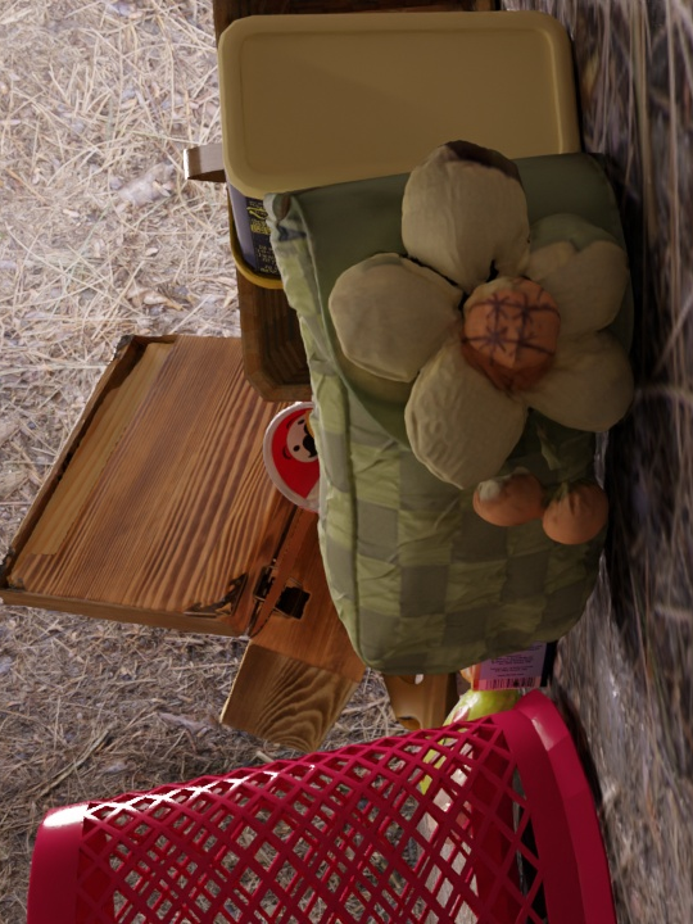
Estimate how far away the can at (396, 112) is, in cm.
46.6
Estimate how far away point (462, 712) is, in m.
0.666
